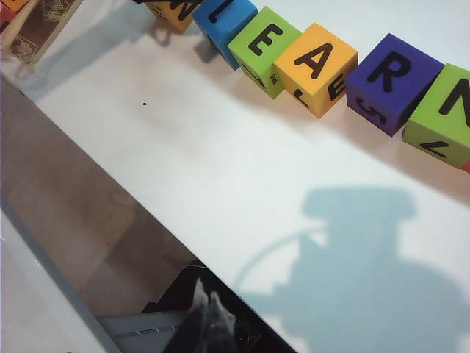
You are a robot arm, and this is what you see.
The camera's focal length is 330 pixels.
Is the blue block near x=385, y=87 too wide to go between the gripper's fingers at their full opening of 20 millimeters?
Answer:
yes
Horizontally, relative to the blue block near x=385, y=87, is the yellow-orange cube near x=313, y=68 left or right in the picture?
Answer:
left
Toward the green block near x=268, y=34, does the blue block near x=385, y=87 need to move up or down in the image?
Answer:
up
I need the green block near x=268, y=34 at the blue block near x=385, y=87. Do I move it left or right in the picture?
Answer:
right
